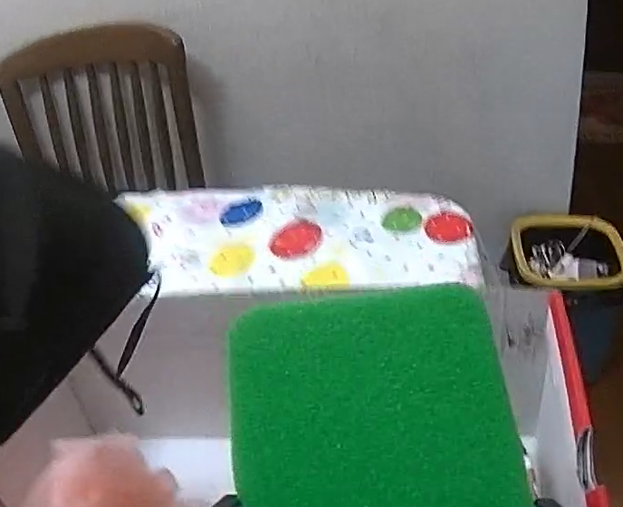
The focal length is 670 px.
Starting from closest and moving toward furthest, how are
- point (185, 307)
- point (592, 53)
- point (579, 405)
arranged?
point (579, 405)
point (185, 307)
point (592, 53)

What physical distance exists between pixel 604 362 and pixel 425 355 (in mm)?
1396

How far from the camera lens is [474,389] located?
144 millimetres

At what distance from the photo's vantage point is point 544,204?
1388mm

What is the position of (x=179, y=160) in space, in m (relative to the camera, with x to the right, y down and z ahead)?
(-0.263, -0.188, 1.321)

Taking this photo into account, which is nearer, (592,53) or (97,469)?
(97,469)

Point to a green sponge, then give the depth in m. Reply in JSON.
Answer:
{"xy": [381, 489], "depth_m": 0.131}

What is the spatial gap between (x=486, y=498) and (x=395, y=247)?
416 millimetres

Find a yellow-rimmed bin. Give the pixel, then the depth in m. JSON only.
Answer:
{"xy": [572, 269], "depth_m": 1.286}

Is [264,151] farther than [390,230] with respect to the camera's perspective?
Yes

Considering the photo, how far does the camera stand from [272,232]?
578 mm

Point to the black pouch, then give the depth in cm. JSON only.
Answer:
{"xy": [20, 289], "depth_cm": 16.4}

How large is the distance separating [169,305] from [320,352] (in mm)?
206

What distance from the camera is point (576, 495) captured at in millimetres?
234

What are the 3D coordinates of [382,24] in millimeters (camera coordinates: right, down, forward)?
(122, -429, 1202)

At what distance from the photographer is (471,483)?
130mm

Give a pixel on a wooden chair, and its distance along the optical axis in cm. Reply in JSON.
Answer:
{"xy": [100, 107], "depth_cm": 132.8}

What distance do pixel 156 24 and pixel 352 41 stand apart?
1.242ft

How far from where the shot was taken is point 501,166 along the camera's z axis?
52.95 inches

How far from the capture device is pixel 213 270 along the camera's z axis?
1.776 ft

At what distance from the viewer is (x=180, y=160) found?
1321mm
